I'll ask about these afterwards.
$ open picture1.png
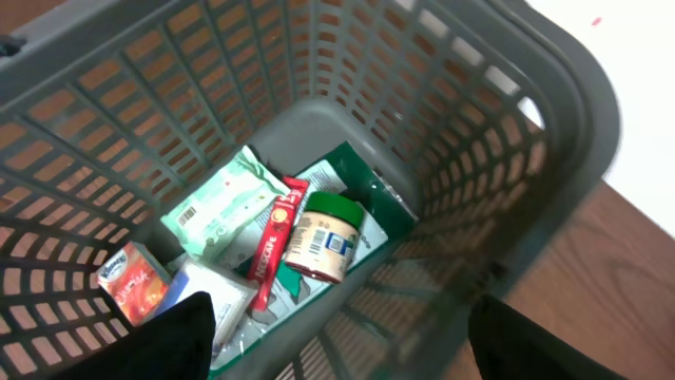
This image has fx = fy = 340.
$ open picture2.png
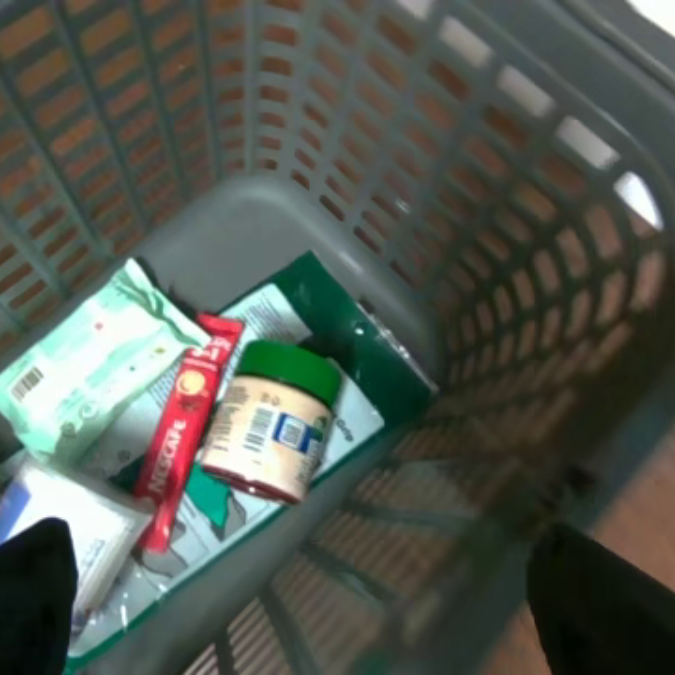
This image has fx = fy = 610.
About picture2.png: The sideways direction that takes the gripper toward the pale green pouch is left.
